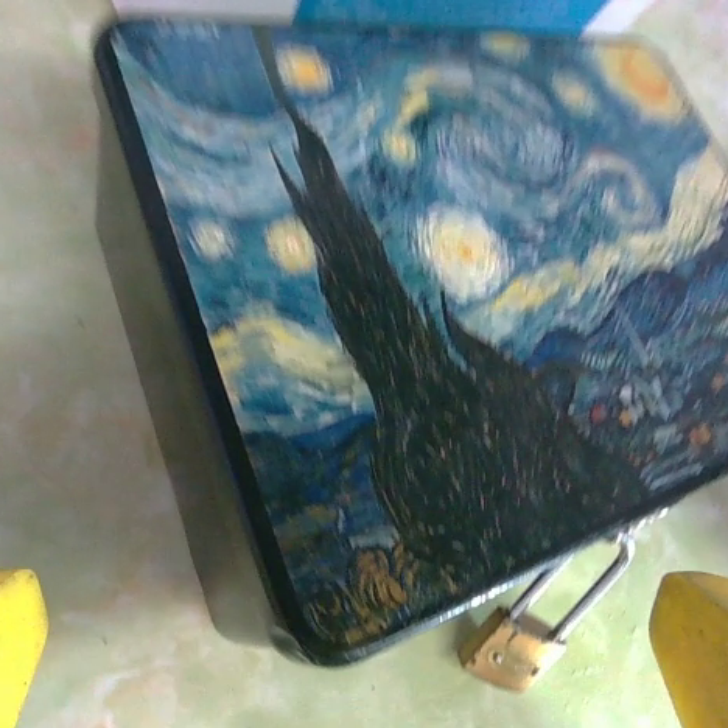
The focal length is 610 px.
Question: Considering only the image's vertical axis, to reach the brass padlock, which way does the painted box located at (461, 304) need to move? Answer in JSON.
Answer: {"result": "down"}

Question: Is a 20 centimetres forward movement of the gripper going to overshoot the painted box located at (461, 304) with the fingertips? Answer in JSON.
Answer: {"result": true}

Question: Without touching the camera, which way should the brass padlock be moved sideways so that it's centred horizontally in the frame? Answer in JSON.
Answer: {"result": "left"}

